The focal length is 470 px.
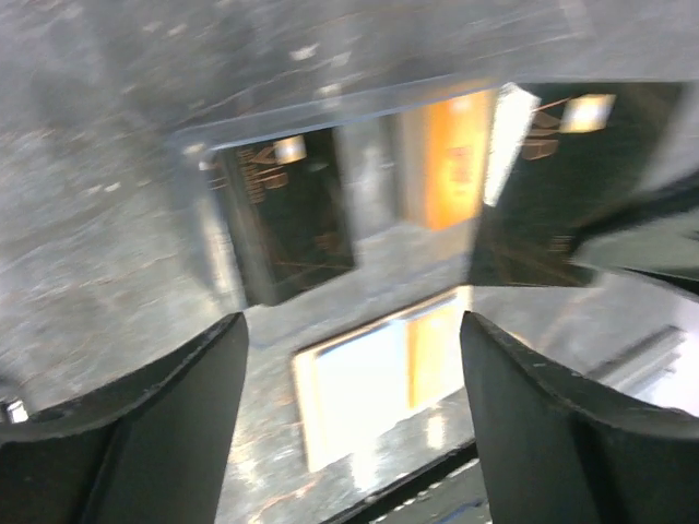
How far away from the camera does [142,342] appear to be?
0.25m

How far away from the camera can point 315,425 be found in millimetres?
343

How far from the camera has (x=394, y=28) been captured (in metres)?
0.28

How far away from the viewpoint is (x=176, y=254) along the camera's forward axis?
24.9cm

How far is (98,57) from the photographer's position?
0.20 metres

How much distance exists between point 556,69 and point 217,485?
37.9 centimetres

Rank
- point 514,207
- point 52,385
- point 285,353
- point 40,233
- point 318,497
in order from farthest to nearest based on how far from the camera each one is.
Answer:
point 318,497, point 285,353, point 52,385, point 40,233, point 514,207

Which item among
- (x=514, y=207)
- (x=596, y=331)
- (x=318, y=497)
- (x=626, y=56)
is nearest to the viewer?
(x=514, y=207)

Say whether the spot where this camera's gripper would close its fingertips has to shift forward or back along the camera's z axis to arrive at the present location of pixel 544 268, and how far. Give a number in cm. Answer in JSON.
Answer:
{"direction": "forward", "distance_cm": 3.0}

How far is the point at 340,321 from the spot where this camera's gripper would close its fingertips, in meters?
0.18

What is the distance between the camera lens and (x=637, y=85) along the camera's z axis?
137mm

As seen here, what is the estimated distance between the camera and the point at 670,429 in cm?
6.0

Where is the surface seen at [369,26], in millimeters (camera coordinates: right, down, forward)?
(11, -133, 268)

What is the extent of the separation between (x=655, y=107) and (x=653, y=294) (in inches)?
22.79

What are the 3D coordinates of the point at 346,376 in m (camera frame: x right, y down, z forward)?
(-0.002, 0.082, 0.340)

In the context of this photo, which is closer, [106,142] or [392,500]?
[106,142]

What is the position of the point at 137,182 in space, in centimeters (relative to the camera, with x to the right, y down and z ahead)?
(-10.1, -3.8, 22.7)

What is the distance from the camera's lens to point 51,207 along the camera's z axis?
0.21 meters

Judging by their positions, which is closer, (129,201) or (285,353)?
(129,201)

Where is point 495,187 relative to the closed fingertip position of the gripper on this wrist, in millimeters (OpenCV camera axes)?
(49, -45, 14)

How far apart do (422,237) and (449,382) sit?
14.1cm

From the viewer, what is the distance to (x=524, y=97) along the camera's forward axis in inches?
5.65

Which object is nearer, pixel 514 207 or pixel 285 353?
pixel 514 207

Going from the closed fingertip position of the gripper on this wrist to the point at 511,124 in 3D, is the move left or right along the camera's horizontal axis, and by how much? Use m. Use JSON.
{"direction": "right", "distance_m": 0.050}

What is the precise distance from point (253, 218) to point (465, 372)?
12.8cm

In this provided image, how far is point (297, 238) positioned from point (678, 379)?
0.78m

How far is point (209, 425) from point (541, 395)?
0.07 meters
